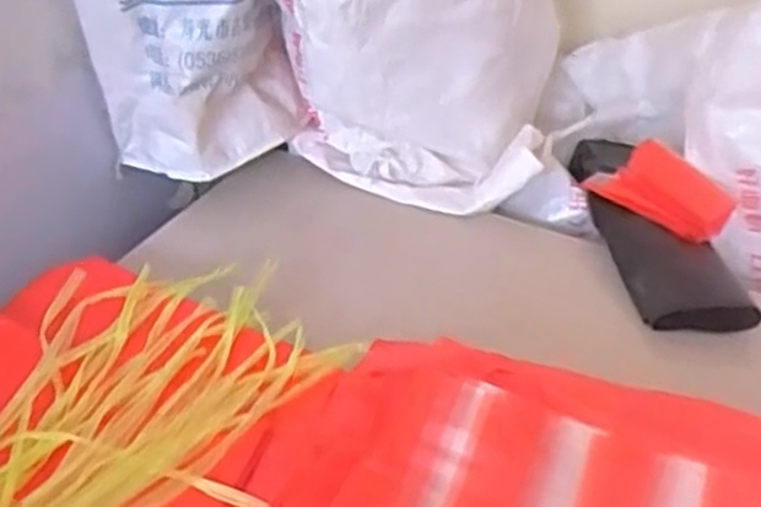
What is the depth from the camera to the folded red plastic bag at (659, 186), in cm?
97.8
